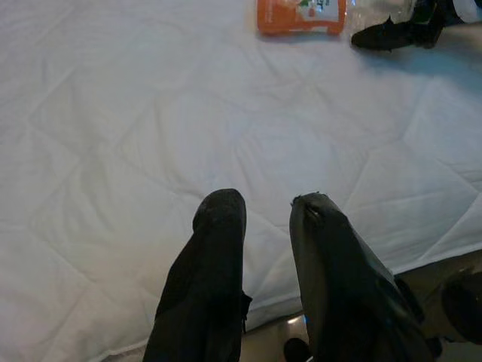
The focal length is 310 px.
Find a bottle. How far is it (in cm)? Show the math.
Location: (300, 14)
Opposite edges: (257, 17), (409, 17)
Apparent size = 409 - 257 = 152 px
Actual size ~ 16.6 cm
Distance from the camera = focal length * actual size / apparent size = 310 * 16.6 / 152 = 33.9 cm
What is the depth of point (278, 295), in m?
0.300
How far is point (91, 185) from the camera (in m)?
0.315
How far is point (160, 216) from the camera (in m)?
0.299
